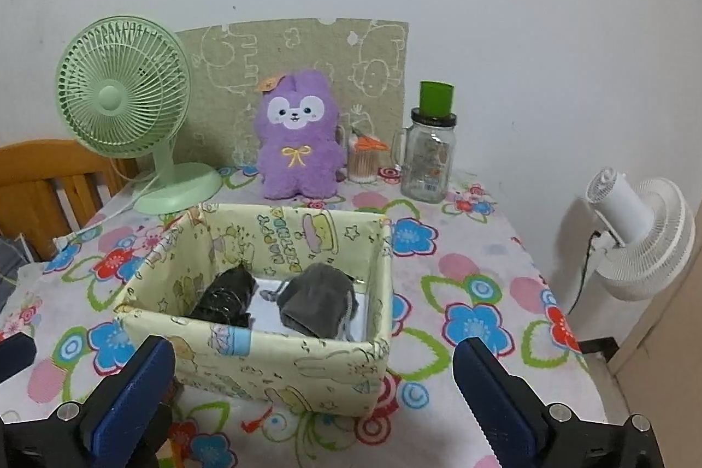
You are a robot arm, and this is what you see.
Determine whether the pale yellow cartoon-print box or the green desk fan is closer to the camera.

The nearer one is the pale yellow cartoon-print box.

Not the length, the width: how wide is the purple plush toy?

Something like 12.1 cm.

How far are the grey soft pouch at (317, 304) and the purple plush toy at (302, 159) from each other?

Close to 28.3 cm.

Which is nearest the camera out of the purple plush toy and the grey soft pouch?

the grey soft pouch

